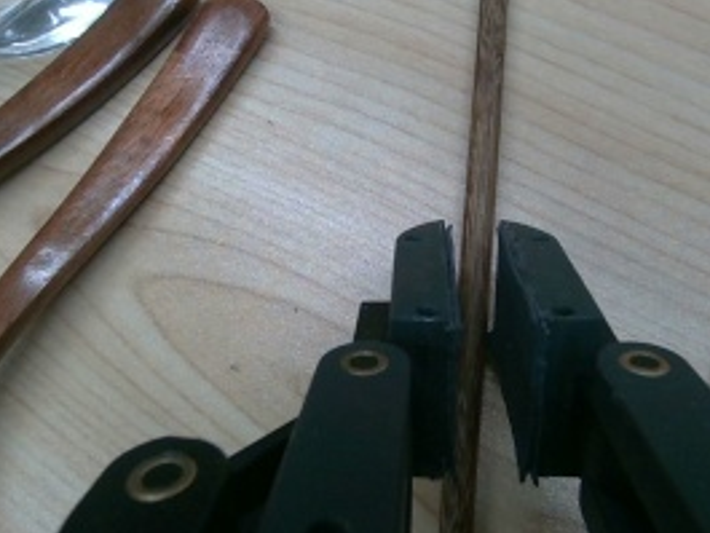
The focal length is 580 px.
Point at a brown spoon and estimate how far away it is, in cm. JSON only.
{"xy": [89, 70], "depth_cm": 13.0}
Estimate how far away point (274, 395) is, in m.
0.111
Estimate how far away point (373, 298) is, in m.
0.117
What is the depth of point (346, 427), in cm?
5.9
